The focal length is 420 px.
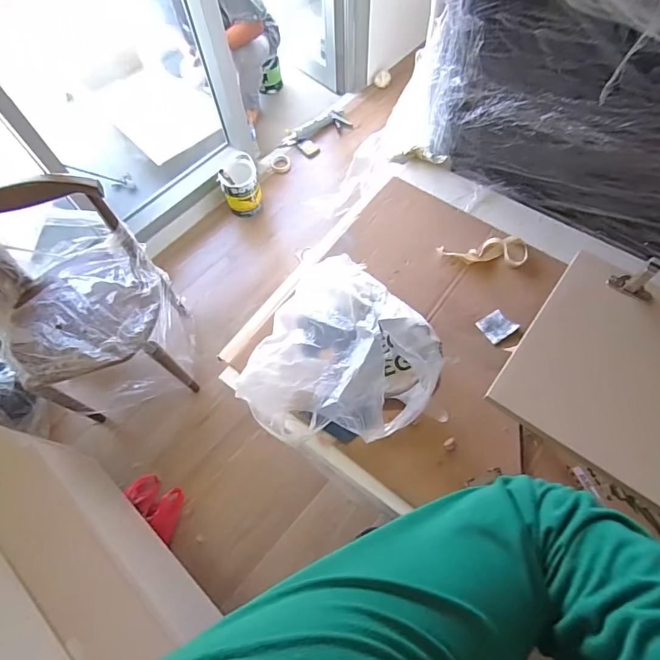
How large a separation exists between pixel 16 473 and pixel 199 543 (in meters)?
0.647

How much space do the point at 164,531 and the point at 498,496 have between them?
1.416m

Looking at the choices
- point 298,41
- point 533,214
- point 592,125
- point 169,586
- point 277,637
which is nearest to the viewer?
point 277,637

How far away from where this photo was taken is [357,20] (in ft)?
6.706

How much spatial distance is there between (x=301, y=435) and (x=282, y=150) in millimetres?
1774

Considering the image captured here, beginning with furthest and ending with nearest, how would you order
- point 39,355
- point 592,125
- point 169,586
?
point 39,355 > point 169,586 > point 592,125

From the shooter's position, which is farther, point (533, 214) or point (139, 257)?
point (139, 257)

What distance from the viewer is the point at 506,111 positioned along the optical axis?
87.5cm

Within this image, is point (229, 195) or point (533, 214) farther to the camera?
point (229, 195)

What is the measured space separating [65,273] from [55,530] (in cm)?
79.8

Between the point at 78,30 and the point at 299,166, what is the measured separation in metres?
1.223

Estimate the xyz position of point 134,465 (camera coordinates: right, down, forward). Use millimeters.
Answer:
(-743, 513, 1589)

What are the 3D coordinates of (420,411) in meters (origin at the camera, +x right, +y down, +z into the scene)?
(0.162, 0.147, 0.753)

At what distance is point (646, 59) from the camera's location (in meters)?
0.649

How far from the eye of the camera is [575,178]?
896mm

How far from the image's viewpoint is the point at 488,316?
2.867ft

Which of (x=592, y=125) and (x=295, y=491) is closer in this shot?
(x=592, y=125)

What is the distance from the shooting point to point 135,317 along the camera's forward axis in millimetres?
1297

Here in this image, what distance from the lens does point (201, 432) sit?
156.8cm

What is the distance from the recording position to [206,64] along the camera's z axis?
1634mm

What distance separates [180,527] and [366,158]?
1.330 meters

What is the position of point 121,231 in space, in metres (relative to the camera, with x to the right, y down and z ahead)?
(-0.656, -0.308, 1.317)

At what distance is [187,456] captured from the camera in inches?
60.17
